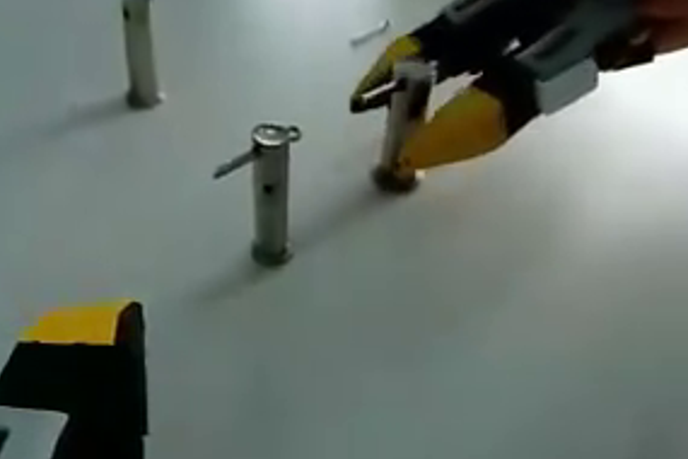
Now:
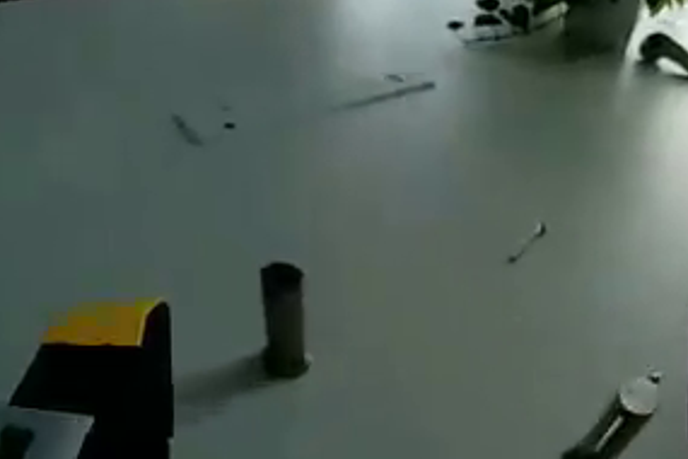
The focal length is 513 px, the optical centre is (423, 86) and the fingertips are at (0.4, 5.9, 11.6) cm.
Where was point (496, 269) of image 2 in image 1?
[340, 46]
